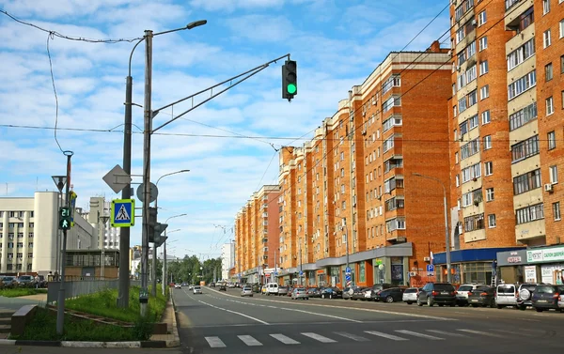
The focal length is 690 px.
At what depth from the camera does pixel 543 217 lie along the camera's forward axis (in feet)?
159

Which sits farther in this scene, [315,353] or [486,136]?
[486,136]

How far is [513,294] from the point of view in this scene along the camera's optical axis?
39.9m

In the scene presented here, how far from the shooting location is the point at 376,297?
6309 centimetres

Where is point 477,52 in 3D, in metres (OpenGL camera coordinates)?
(16.40, 10.46, -57.72)

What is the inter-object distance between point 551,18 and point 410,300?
918 inches

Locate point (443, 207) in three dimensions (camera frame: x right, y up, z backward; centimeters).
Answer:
(1762, -329, -7538)

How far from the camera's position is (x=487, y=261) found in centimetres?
5625

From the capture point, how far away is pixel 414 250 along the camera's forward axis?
74875 millimetres

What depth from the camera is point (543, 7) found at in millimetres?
47406

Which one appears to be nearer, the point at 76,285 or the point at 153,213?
the point at 153,213

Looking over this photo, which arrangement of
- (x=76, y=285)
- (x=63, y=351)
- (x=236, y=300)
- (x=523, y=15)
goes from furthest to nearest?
(x=236, y=300)
(x=523, y=15)
(x=76, y=285)
(x=63, y=351)

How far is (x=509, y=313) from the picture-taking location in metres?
34.3

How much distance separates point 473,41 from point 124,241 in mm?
45395

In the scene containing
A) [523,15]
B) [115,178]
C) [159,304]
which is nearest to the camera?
[115,178]

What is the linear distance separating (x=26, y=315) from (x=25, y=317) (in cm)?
10

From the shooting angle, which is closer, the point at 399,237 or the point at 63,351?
the point at 63,351

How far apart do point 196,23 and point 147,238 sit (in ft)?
19.4

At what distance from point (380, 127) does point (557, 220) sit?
3601cm

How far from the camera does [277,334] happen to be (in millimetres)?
20250

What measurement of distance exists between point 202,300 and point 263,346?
50.0m

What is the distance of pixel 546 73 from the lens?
47031mm

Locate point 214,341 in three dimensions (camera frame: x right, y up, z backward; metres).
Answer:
(-1.80, -4.41, -18.48)
